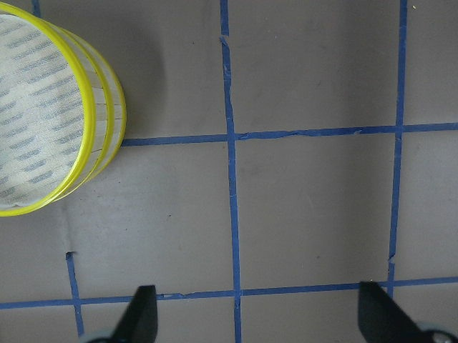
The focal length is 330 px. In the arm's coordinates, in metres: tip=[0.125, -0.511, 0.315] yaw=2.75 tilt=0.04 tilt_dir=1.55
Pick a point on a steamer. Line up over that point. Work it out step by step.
Steamer: at (107, 121)
Spot straight below the gripper: (236, 184)
Gap right in the image ≈ -0.146 m
Gap up in the image ≈ 0.090 m
Image right, in the arm's axes = (cos(yaw), sin(yaw)) = (cos(2.75), sin(2.75)) = (-0.924, 0.382)
Image up, in the arm's axes = (-sin(yaw), cos(yaw)) = (-0.382, -0.924)
Move = gap right × image right + gap up × image up = -0.146 × (-0.924, 0.382) + 0.090 × (-0.382, -0.924) = (0.101, -0.139) m
Goal = tip + move = (0.125, -0.511) + (0.101, -0.139) = (0.226, -0.650) m
Length of the move = √(0.101² + (-0.139)²) = 0.172 m
Lined up already (within 0.02 m)? 0.172 ≥ 0.02, so no
